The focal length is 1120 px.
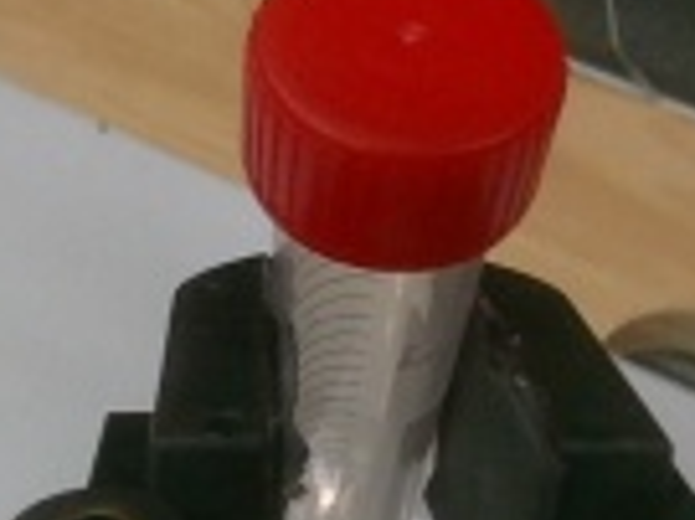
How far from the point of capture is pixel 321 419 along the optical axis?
8.7 centimetres

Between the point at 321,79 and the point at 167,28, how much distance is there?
0.279 m

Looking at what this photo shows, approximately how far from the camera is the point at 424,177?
5.8cm

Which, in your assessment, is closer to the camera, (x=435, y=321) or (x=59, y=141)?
(x=435, y=321)

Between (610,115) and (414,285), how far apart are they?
25.2cm

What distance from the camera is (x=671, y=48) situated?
49.31 inches

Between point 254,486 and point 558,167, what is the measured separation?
9.26 inches

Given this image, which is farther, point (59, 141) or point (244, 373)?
point (59, 141)

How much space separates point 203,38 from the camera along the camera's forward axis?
0.324 m

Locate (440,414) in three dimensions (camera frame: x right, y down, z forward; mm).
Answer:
(7, 13, 94)

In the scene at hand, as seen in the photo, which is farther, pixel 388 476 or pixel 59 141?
pixel 59 141

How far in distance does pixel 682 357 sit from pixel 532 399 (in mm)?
187

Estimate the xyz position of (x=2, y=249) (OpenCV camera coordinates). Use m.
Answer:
(-0.079, -0.002, 0.250)

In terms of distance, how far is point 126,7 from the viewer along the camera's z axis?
0.331m

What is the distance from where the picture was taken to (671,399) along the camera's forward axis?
0.776 ft

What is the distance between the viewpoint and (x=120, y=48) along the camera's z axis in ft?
1.050

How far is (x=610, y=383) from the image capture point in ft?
0.270
